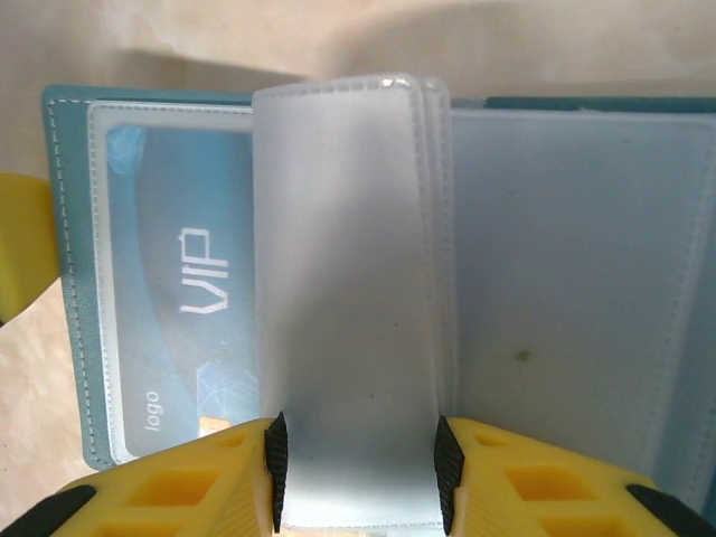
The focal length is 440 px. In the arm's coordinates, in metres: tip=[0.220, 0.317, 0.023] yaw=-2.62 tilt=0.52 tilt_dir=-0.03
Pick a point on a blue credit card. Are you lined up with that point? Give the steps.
Blue credit card: pixel (180, 192)
Going straight down, the gripper lands at: (364, 436)
Error right in the image: about -0.043 m
Error up in the image: about 0.051 m
Image right, in the arm's axes = (cos(yaw), sin(yaw)) = (cos(-2.62), sin(-2.62)) = (-0.867, -0.498)
Image up, in the arm's axes = (-sin(yaw), cos(yaw)) = (0.498, -0.867)
Move = error right * image right + error up * image up = -0.043 * (-0.867, -0.498) + 0.051 * (0.498, -0.867) = (0.063, -0.023) m
Goal = tip + move = (0.220, 0.317) + (0.063, -0.023) = (0.283, 0.294) m
Distance to move = sqrt(0.063^2 + (-0.023)^2) = 0.067 m
Lined up (within 0.02 m)? 0.067 >= 0.02, so no
